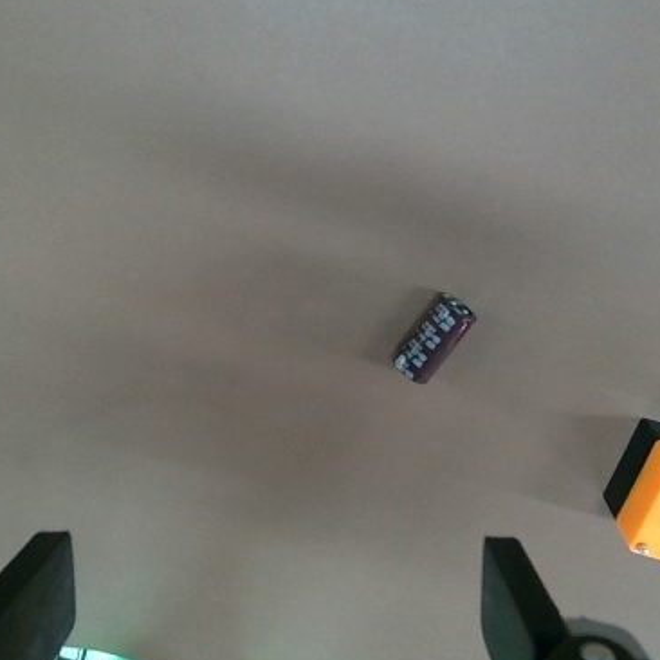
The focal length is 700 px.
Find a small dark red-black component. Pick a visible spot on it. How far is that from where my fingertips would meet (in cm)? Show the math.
Where the fingertips would meet: pixel (284, 554), depth ≈ 16.4 cm
Small dark red-black component: pixel (448, 316), depth ≈ 47.9 cm
Ahead = object depth - fingertip depth = 47.9 - 16.4 = 31.5 cm
Right of the fingertips ≈ 9.1 cm
Down from the fingertips ≈ -4.9 cm
Straight-line distance = √(ahead² + right² + down²) = √(31.5² + 9.1² + (-4.9)²) = 33.2 cm
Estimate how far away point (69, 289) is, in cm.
51.1
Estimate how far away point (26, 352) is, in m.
0.531
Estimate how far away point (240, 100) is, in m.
0.459
